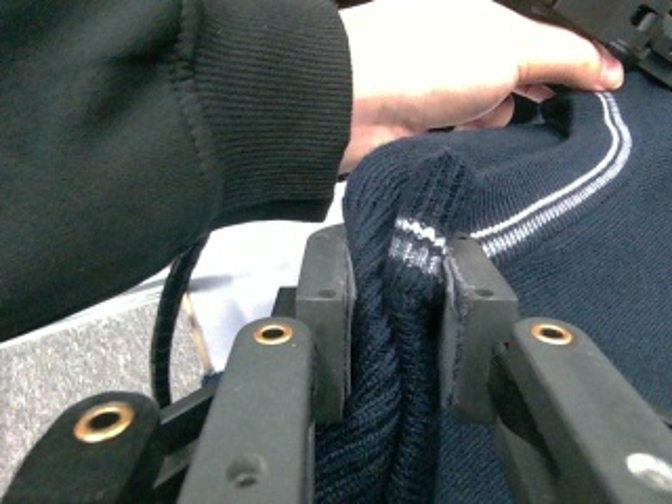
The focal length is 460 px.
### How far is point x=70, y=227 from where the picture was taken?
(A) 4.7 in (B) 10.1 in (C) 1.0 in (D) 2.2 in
A

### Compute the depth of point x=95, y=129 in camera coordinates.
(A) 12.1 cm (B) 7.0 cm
A

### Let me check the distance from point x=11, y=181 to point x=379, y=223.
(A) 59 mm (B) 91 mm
B

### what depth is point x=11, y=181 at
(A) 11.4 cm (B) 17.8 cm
A

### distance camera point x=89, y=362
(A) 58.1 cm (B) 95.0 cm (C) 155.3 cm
B

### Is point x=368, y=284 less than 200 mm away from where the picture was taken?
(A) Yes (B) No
A

